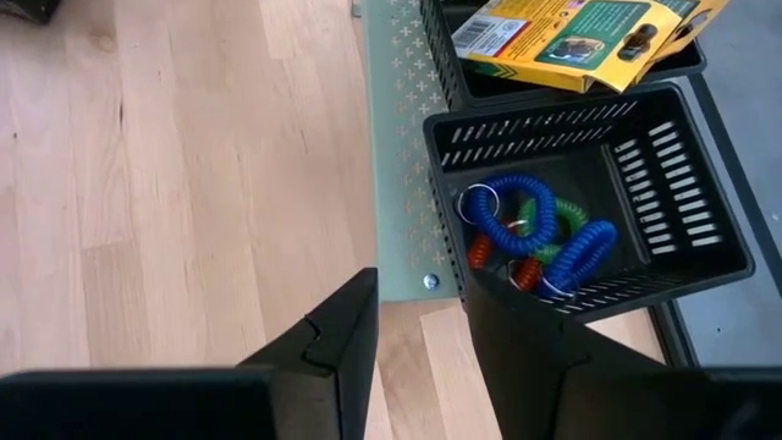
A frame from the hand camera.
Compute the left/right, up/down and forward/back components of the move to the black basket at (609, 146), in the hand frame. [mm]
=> Right by 136 millimeters, up by 9 millimeters, forward by 169 millimeters
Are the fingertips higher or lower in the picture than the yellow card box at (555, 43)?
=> Lower
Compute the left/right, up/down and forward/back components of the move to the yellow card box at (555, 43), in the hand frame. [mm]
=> Right by 80 millimeters, up by 70 millimeters, forward by 142 millimeters
